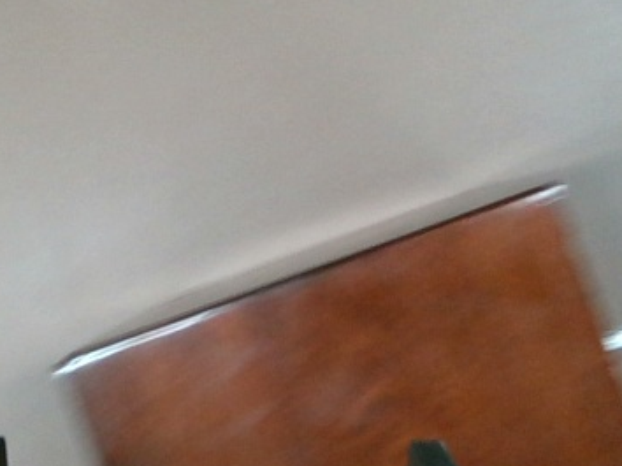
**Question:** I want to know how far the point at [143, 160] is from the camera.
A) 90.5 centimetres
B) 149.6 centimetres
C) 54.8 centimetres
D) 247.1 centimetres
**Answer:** C) 54.8 centimetres

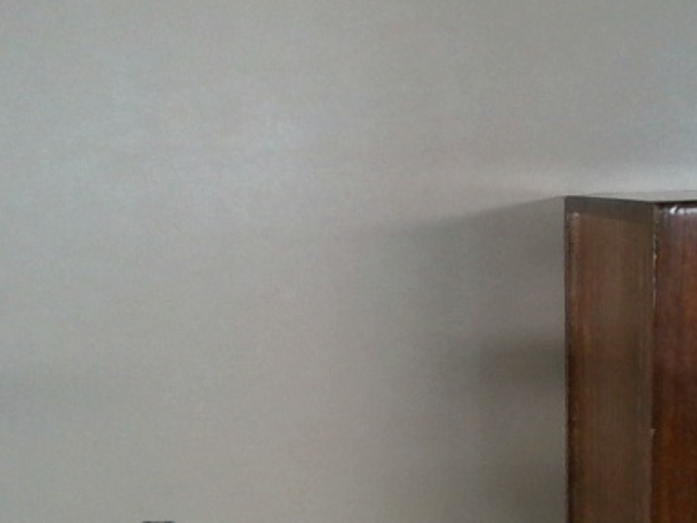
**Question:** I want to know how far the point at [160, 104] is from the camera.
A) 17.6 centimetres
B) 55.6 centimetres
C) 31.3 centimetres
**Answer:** B) 55.6 centimetres

